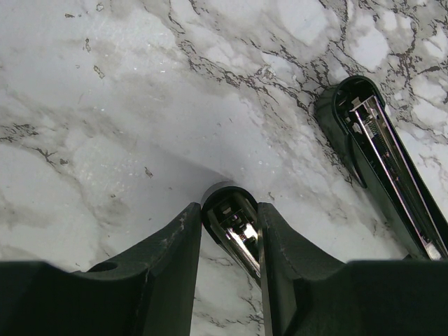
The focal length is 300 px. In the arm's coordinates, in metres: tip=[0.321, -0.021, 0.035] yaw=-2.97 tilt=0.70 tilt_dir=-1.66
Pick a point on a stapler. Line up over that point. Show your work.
Stapler: at (232, 221)
Spot straight below the gripper: (229, 206)
Error right in the picture: about 0.001 m
Error up in the picture: about -0.008 m
Picture right, in the arm's axes = (cos(yaw), sin(yaw)) = (cos(-2.97), sin(-2.97)) = (-0.985, -0.171)
Picture up, in the arm's axes = (-sin(yaw), cos(yaw)) = (0.171, -0.985)
Move = error right * picture right + error up * picture up = 0.001 * (-0.985, -0.171) + (-0.008) * (0.171, -0.985) = (-0.002, 0.008) m
Goal = tip + move = (0.321, -0.021) + (-0.002, 0.008) = (0.319, -0.013) m
Length of the move = sqrt((-0.002)^2 + 0.008^2) = 0.008 m
Lined up already (within 0.02 m)? 0.008 < 0.02, so yes
